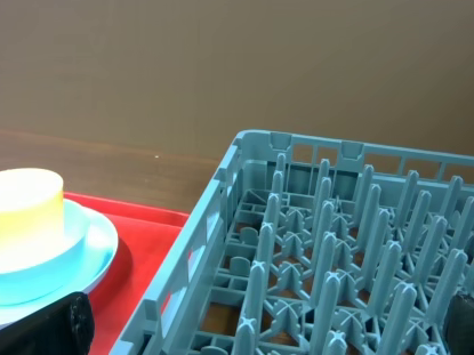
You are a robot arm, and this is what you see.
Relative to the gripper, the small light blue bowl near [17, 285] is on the left.
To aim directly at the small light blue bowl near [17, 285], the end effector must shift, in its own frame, down.
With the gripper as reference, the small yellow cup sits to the left.
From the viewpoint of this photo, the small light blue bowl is 11.6 inches away.
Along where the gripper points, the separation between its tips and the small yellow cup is 7.8 inches.
